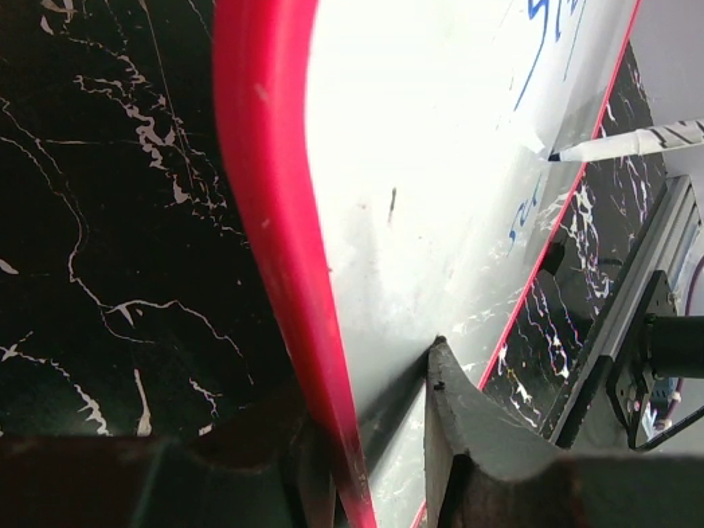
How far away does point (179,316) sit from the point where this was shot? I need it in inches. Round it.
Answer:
Somewhere near 8 in.
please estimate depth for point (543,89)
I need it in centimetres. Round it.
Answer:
Point (543,89) sits about 15 cm away.
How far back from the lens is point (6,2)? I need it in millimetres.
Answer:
That's 188 mm.
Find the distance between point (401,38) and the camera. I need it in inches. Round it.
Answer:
Estimated at 3 in.
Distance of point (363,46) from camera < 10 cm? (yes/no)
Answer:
yes
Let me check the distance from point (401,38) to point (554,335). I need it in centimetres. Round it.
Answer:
Close to 38 cm.
